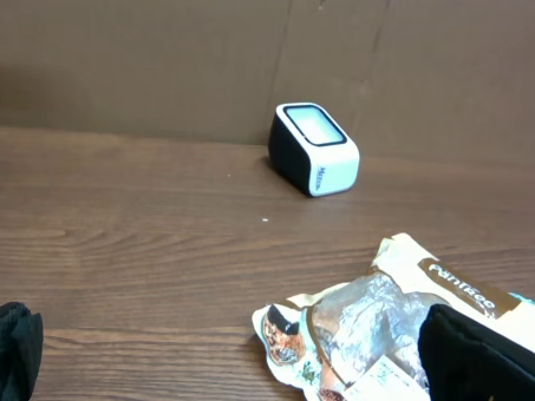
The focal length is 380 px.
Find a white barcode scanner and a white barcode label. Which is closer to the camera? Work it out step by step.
White barcode scanner: pixel (314, 155), depth ≈ 48.9 cm
White barcode label: pixel (385, 382), depth ≈ 24.9 cm
Comparison: 24.9 < 48.9
Answer: white barcode label
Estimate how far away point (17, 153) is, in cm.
51.7
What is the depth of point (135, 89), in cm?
59.0
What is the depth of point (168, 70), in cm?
57.9
